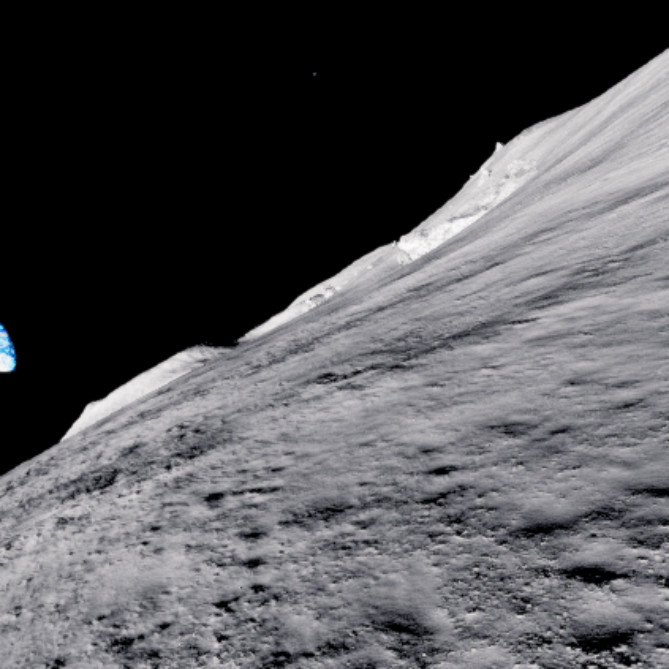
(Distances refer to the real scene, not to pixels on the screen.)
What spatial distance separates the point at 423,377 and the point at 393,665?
11.7m

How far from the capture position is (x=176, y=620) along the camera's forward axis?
8.37m

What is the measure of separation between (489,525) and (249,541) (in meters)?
5.12

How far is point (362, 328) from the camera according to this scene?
33.0 metres

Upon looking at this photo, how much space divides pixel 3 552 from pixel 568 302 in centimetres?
2426

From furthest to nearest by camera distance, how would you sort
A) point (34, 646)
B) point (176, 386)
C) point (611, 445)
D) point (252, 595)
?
point (176, 386)
point (34, 646)
point (611, 445)
point (252, 595)

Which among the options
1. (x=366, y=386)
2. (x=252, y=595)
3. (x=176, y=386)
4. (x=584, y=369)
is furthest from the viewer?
(x=176, y=386)

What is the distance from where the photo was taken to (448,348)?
19211mm

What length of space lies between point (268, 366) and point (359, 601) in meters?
29.9

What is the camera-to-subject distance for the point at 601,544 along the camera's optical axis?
6533 mm

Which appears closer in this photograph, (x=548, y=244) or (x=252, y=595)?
(x=252, y=595)

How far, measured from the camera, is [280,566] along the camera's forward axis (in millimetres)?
8784

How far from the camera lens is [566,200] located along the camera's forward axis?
44.0 m

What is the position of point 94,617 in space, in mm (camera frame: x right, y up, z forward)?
(-5117, -6033, 9703)

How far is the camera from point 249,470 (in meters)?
14.9

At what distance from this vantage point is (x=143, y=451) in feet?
86.5

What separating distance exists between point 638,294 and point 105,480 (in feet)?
76.6

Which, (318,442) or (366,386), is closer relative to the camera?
(318,442)

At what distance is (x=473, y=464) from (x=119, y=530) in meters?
11.0

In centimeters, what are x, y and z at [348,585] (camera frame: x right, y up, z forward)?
(21, -394, 751)

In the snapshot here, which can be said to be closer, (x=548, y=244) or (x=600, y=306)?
(x=600, y=306)

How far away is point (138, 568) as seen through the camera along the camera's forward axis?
1120cm

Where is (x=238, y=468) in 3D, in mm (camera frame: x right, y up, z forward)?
(-3108, -4344, 15522)
